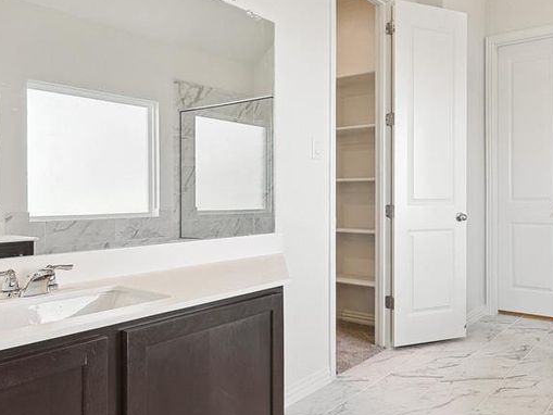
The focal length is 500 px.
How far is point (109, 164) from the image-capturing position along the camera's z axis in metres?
1.79

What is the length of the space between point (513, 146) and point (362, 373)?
91.2 inches

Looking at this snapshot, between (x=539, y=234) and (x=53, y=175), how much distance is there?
3.51 metres

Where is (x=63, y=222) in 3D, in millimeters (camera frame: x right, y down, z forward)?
(-632, 43, 1657)

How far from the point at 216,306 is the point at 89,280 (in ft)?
1.45

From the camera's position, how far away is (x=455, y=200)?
339cm

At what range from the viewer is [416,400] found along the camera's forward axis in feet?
7.96

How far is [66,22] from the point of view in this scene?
1677 millimetres

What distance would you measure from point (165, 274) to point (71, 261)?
0.30 meters

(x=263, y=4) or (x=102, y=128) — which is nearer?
(x=102, y=128)

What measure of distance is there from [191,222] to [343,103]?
8.11 ft

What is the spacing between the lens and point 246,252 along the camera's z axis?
223 centimetres

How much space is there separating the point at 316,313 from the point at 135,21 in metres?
1.62

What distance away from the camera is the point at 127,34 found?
1.84 metres

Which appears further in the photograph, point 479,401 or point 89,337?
point 479,401

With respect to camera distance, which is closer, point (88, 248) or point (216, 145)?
point (88, 248)

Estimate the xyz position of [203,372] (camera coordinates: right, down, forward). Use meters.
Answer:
(-0.19, 0.46, 1.46)

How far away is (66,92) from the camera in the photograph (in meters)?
1.67

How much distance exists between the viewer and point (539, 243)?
3765 mm

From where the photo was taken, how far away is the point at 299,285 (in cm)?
255

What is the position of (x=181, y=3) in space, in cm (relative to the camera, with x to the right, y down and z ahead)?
(-35, -78, 200)

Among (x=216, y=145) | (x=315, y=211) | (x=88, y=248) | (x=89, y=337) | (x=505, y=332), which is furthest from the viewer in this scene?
(x=505, y=332)

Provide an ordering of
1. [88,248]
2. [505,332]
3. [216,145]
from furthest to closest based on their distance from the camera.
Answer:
[505,332] > [216,145] > [88,248]
